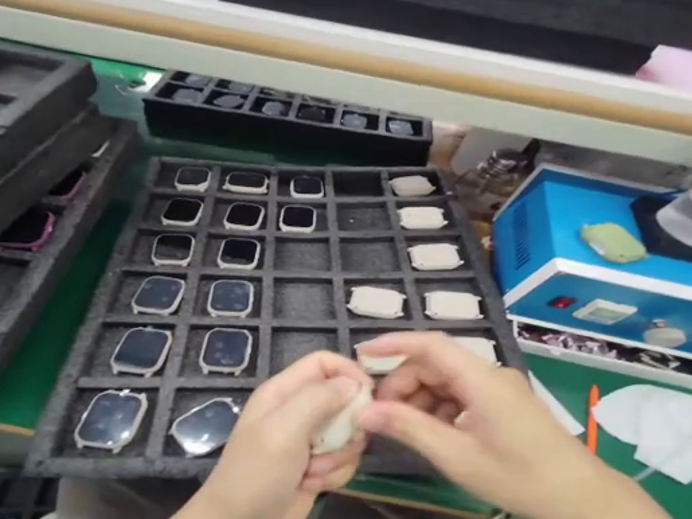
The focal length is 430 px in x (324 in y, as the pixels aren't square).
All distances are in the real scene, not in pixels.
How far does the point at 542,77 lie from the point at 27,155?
38.8cm

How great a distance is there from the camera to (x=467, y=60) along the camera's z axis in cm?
31.9

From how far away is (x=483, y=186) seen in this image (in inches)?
21.90

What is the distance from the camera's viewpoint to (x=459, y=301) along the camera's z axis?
41.7cm

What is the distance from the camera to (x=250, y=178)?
1.690 ft

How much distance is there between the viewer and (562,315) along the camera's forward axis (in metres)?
0.447

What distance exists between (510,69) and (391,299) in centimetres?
25.6

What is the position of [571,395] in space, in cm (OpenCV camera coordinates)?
(21.1, 17.0, 42.1)

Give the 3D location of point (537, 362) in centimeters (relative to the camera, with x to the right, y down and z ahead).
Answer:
(18.0, 12.9, 42.0)

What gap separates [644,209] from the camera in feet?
1.386

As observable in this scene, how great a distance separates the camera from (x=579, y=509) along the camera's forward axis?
19.8 cm

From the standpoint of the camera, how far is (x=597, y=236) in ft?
1.215

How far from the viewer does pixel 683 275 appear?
37.2 centimetres

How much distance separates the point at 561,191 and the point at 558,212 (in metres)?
0.039

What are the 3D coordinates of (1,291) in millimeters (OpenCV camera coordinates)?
(-261, 32, 309)

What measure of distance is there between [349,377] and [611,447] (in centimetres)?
29.5
